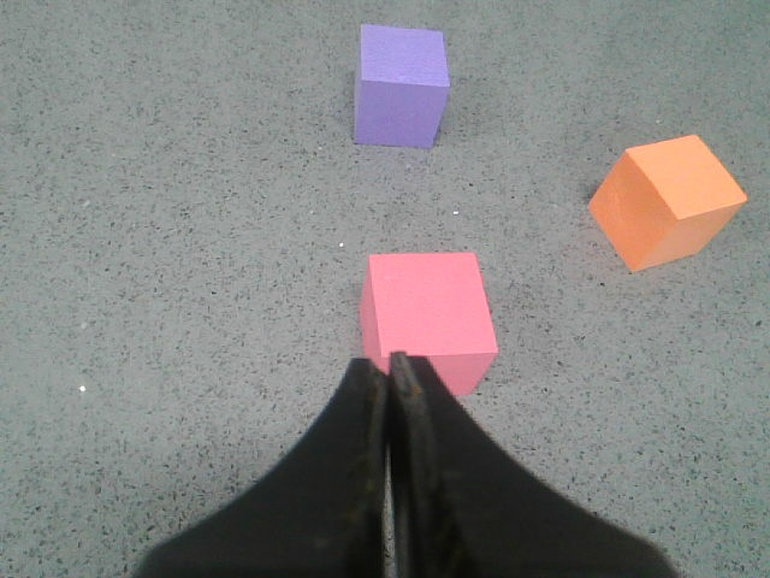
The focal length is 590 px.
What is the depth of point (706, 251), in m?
0.431
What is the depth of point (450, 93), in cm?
49.2
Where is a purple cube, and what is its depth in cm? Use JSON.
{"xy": [402, 75], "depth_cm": 40.3}
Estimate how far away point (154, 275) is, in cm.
36.2
